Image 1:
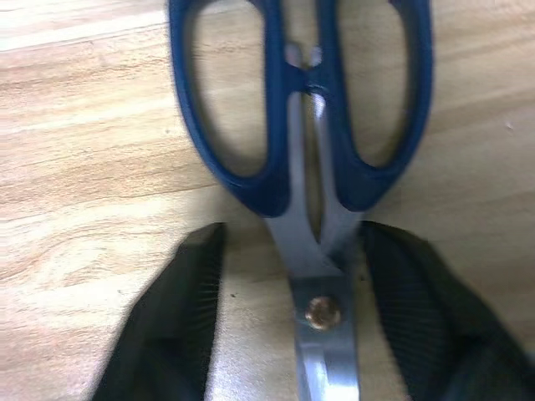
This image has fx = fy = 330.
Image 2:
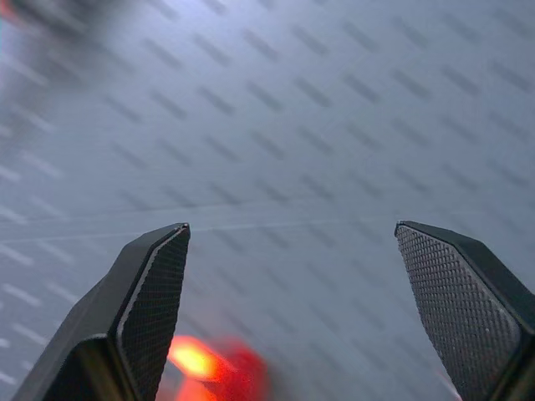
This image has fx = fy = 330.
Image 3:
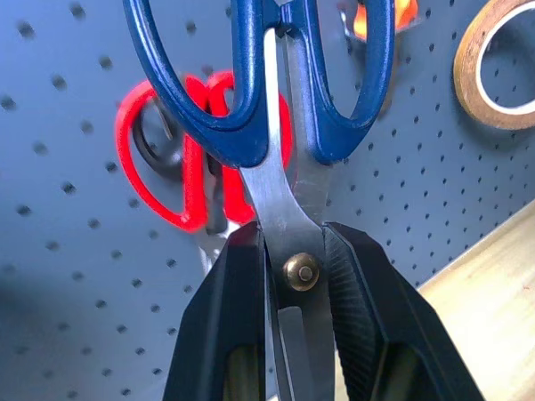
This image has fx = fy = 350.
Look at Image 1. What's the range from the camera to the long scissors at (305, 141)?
9.8 cm.
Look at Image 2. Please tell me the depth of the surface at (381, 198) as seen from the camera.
25.8 cm.
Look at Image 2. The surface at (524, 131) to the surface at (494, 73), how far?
5.0 cm.
